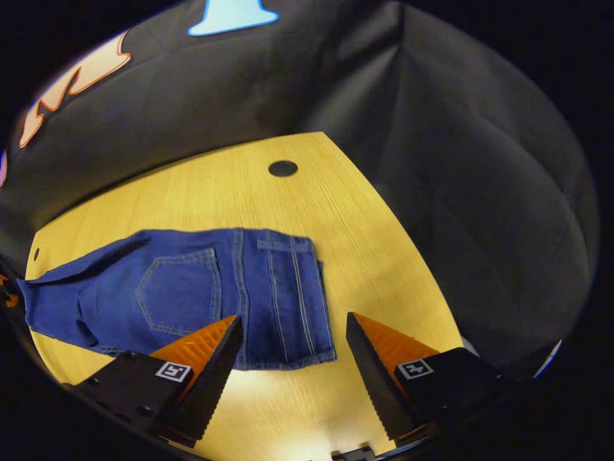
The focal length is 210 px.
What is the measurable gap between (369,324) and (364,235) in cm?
17.9

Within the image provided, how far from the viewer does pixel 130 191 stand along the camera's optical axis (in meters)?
0.335

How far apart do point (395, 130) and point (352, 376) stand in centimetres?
66.8

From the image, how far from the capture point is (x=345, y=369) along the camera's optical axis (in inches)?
6.62

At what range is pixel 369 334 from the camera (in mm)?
104

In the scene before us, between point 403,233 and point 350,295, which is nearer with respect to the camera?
point 350,295

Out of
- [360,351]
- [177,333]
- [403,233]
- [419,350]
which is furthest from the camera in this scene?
[403,233]

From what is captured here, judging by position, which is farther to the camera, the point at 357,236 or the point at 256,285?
the point at 357,236

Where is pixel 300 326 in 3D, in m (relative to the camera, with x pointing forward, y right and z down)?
(0.182, -0.005, 0.106)

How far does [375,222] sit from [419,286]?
0.123m

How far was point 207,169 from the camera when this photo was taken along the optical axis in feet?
1.214

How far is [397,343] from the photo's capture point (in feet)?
0.297

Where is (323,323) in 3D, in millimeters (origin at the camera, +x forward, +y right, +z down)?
(190, 18, 106)

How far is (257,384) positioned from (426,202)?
661 mm

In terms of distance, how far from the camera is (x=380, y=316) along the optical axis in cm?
20.8

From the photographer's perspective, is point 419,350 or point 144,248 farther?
point 144,248

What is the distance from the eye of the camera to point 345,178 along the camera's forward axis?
35.3 centimetres

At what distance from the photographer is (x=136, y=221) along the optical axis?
0.932 feet

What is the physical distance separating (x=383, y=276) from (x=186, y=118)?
0.475 metres

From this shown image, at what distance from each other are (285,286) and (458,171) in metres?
0.512

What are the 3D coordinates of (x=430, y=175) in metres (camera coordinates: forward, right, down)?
(0.506, 0.362, -0.183)

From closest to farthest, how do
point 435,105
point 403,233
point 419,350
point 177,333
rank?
point 419,350 → point 177,333 → point 403,233 → point 435,105

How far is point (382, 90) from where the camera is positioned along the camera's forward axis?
39.9 cm
